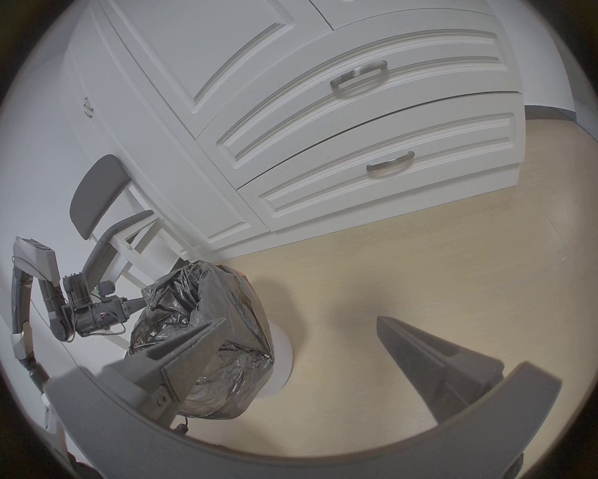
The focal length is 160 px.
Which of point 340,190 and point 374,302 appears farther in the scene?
point 340,190

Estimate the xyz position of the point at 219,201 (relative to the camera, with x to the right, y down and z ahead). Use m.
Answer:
(-0.263, -0.127, 0.492)

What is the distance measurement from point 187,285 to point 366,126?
451 millimetres

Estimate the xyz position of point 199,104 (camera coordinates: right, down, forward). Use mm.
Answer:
(-234, -319, 270)

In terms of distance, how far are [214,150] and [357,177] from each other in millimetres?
368

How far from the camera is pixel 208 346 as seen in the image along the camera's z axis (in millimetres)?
67

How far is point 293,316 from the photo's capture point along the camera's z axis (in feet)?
1.226

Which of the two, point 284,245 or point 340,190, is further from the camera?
point 284,245

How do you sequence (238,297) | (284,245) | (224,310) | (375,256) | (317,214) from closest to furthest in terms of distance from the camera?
(224,310) → (238,297) → (375,256) → (317,214) → (284,245)

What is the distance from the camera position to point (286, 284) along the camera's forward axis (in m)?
0.462

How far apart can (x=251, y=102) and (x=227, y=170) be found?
0.191m

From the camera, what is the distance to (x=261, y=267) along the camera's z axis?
584mm

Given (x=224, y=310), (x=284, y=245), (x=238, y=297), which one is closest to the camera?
(x=224, y=310)

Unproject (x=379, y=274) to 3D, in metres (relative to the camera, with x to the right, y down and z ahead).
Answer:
(0.177, 0.076, 0.328)

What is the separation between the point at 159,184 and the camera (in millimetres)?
485

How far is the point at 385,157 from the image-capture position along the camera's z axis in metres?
0.296

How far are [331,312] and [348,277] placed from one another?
0.092 m

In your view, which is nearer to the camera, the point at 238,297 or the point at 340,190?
the point at 238,297

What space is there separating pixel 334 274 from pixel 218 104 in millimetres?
490

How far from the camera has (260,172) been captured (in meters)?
0.388

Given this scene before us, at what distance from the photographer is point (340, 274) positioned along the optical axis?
386 millimetres

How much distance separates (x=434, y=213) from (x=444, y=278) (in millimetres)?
188

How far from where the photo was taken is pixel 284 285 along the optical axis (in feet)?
1.525
